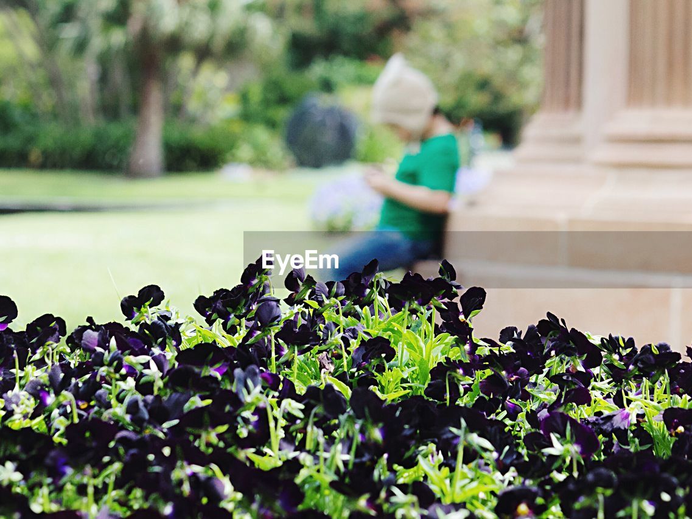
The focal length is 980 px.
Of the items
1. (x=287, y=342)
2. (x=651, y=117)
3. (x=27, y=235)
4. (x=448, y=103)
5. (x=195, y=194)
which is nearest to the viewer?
(x=287, y=342)

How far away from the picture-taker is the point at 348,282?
2004 mm

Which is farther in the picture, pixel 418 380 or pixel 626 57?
pixel 626 57

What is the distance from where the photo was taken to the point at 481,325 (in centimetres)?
398

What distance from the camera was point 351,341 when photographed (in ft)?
6.01

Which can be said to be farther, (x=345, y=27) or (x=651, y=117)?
(x=345, y=27)

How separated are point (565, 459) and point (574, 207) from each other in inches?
97.7

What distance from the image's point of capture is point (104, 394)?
58.2 inches

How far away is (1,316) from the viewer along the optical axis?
1.82 metres

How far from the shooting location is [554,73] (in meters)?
4.64

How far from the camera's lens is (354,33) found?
3866 cm

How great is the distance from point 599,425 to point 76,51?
2422 cm

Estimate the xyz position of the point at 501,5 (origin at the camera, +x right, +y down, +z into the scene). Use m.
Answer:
(4.15, -6.78, 26.16)

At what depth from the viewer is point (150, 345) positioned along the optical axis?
5.60 feet

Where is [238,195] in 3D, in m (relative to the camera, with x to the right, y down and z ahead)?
(-1.88, -1.12, 17.29)

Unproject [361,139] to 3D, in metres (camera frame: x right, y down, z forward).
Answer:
(0.39, -3.08, 25.14)

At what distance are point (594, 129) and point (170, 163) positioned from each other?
21.9 m

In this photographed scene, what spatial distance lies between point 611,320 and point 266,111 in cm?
2730

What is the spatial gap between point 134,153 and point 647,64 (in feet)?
70.1

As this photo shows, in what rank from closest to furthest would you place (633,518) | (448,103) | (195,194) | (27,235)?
(633,518)
(27,235)
(195,194)
(448,103)

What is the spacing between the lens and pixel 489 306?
3.88m

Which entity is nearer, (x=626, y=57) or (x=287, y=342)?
(x=287, y=342)

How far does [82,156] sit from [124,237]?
15.1 m
